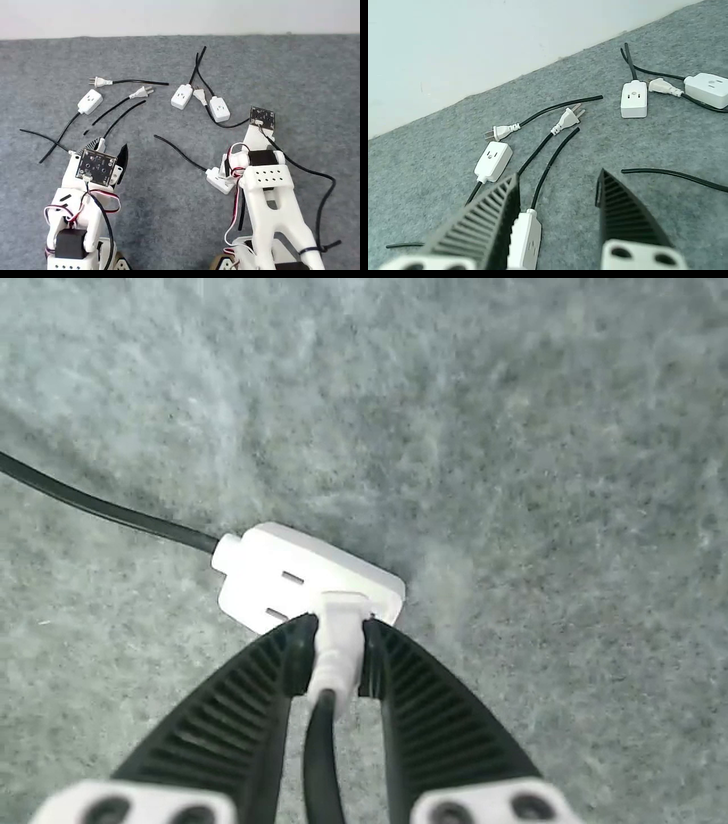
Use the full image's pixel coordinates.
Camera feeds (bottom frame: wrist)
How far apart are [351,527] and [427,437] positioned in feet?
0.118

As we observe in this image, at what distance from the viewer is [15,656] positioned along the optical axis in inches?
7.20

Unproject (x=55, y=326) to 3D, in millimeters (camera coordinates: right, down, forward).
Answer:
(-97, -69, 156)

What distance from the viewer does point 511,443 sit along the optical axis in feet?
0.492

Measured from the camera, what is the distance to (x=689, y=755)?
0.540 feet

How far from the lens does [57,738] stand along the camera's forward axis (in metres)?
0.188

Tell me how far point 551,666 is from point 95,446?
0.526 ft

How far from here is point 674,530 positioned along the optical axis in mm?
150

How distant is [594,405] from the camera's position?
0.477 feet

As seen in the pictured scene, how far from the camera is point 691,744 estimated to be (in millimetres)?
164

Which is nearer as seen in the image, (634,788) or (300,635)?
(300,635)

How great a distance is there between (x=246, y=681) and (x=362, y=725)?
84 mm

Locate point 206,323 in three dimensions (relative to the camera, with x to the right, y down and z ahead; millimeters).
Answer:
(-50, -67, 151)

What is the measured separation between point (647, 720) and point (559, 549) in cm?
6.3

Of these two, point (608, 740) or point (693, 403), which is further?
point (608, 740)

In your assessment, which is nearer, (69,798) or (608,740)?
(69,798)

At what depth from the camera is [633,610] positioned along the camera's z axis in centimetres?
15.6

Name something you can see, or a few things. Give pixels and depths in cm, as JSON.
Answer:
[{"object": "grey carpet", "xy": [569, 448], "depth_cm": 14.9}, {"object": "white plug", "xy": [340, 617], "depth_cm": 12.4}, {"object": "white socket", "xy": [298, 585], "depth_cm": 15.6}]
